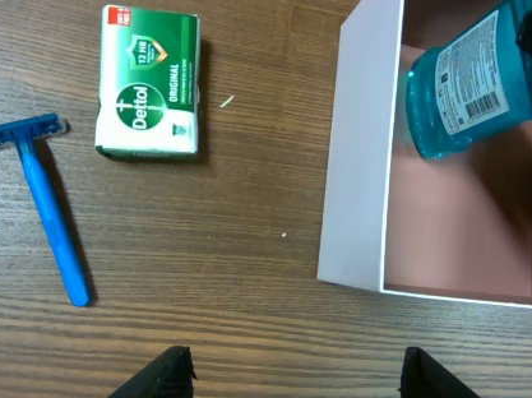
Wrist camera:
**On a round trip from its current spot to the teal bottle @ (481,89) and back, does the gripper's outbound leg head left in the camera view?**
no

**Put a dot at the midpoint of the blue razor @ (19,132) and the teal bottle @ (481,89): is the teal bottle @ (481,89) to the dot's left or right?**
right

